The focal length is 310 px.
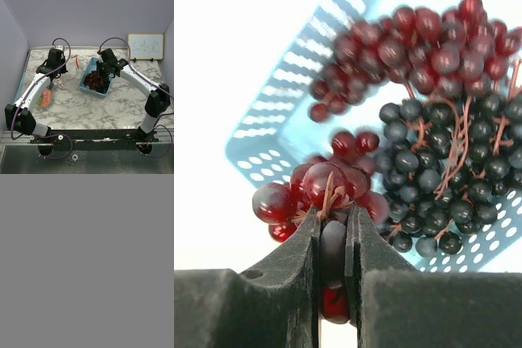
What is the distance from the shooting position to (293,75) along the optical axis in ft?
0.82

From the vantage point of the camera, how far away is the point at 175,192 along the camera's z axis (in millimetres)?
382

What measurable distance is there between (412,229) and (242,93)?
220mm

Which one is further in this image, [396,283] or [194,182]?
[194,182]

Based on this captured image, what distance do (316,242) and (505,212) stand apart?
0.19m

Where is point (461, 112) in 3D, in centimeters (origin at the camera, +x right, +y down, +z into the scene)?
(8.9, -4.8, 24.2)

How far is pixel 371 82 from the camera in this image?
0.858 feet

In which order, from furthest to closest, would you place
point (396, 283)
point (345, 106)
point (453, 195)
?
1. point (345, 106)
2. point (453, 195)
3. point (396, 283)

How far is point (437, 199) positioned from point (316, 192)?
13.8 centimetres

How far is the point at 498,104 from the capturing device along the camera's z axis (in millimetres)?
225

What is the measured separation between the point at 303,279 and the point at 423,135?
0.696ft

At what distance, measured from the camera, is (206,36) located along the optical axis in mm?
324

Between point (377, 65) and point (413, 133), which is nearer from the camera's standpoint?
point (377, 65)

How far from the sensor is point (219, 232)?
1.234 feet

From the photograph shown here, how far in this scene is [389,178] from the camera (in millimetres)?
267

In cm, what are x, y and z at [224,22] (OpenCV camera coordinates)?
(-12.4, -15.3, 31.4)

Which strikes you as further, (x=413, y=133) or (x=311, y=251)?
(x=413, y=133)

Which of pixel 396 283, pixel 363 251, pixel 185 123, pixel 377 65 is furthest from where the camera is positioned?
pixel 185 123

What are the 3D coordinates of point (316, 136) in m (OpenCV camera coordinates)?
(-0.031, -0.037, 0.312)

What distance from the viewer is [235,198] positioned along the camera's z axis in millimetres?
358

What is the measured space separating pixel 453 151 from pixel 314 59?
13.6 centimetres

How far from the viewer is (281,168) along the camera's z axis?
0.29 metres

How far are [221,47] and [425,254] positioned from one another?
0.933 feet
